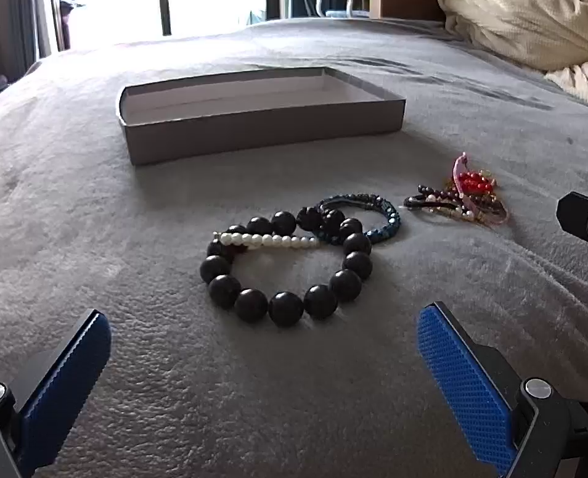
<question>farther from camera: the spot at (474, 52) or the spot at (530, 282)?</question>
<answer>The spot at (474, 52)</answer>
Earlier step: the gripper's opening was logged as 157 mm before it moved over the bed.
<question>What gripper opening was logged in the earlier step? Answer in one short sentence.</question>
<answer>The logged gripper opening was 157 mm.</answer>
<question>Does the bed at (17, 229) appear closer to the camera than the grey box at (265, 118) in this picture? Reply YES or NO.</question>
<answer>YES</answer>
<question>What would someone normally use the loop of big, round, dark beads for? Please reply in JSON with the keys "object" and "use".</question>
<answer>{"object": "beaded bracelet", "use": "worn around the wrist as jewellery"}</answer>
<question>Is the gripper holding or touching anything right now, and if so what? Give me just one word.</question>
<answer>Nothing</answer>
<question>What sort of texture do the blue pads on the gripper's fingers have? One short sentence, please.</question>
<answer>The blue pads are covered in a fine, regular pattern of tiny bumps or dots.</answer>
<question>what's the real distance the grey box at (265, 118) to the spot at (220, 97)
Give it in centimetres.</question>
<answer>~18.9 centimeters</answer>
